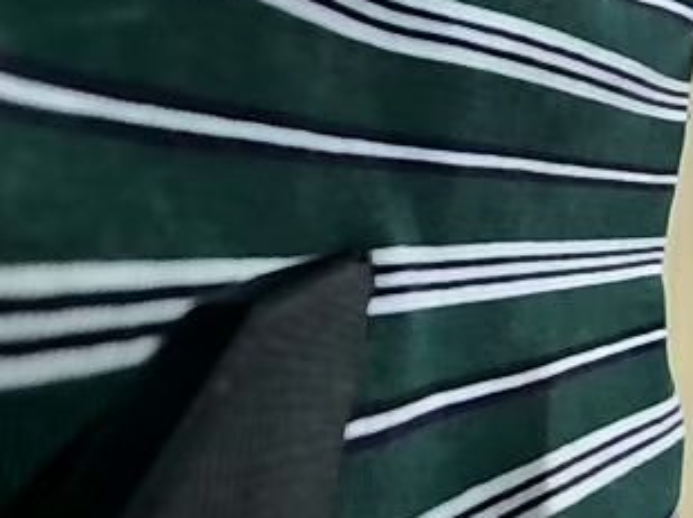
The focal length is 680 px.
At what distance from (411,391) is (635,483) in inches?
3.16

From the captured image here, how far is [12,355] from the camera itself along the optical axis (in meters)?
0.085

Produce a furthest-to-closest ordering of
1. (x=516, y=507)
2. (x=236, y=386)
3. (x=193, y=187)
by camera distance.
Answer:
1. (x=516, y=507)
2. (x=193, y=187)
3. (x=236, y=386)

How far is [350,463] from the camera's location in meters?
0.113

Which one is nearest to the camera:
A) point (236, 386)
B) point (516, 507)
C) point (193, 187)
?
point (236, 386)

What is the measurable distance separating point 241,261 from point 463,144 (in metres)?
0.050

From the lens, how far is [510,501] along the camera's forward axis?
0.134m

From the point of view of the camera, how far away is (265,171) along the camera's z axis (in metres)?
0.105

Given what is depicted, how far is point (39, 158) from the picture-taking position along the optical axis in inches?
3.35

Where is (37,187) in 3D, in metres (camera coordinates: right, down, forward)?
(-0.034, -0.008, 0.085)

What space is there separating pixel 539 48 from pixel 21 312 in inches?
4.31

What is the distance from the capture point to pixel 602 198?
16.1cm

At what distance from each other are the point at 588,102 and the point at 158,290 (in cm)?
11.1

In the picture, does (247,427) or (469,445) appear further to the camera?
(469,445)

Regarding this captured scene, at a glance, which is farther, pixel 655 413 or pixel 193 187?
pixel 655 413

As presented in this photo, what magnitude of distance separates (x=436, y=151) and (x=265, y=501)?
2.77 inches

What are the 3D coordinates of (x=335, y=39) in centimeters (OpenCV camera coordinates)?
(-0.2, -3.5, 11.0)

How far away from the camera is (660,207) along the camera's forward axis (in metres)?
0.181

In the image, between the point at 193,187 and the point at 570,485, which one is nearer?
the point at 193,187

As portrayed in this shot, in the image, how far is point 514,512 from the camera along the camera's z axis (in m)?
0.135

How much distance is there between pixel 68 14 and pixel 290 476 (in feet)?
0.193

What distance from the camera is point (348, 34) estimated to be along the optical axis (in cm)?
11.2

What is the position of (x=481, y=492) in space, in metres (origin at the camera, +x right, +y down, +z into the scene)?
(0.026, 0.044, 0.129)
